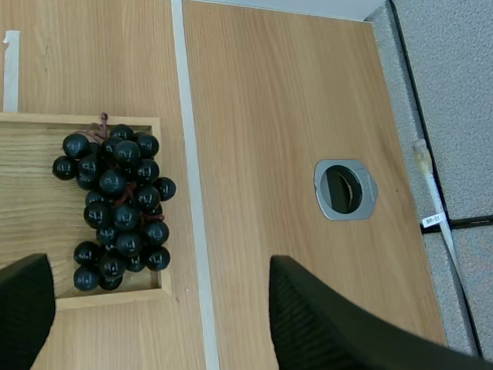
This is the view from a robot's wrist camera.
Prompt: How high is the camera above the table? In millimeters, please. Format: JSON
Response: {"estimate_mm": 360}

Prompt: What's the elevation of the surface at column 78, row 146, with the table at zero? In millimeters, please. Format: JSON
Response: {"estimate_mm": 49}

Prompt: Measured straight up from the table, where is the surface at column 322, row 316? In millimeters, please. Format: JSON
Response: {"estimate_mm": 289}

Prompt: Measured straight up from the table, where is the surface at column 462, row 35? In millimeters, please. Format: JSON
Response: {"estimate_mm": 112}

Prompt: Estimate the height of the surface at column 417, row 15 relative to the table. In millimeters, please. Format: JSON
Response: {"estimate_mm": 71}

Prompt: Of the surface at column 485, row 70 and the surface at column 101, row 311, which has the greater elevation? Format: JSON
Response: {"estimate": "surface at column 485, row 70"}

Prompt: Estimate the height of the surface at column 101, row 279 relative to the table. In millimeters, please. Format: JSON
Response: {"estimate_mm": 31}

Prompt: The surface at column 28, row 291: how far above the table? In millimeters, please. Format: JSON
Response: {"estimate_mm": 243}

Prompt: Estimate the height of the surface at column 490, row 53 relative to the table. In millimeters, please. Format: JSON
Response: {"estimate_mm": 131}

